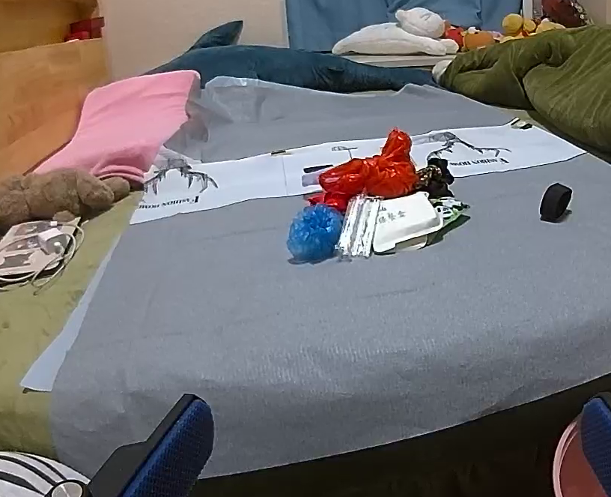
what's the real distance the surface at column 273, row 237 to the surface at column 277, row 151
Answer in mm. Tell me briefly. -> That's roughly 437 millimeters.
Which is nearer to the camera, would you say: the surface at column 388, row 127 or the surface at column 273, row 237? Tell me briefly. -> The closer one is the surface at column 273, row 237.
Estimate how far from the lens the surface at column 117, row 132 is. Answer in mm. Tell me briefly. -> The depth is 1109 millimeters.
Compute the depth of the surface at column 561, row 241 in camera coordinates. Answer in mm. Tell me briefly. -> Maybe 538 millimeters.
